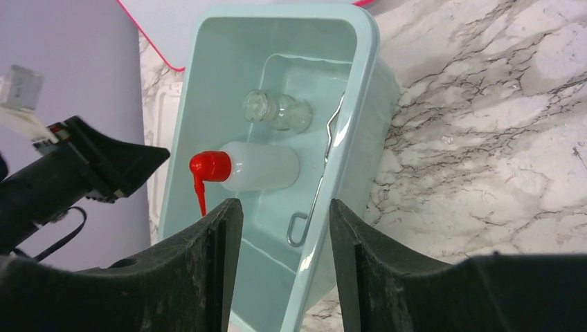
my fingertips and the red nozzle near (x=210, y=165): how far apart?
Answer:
18.1 cm
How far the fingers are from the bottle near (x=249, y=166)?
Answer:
19.6 cm
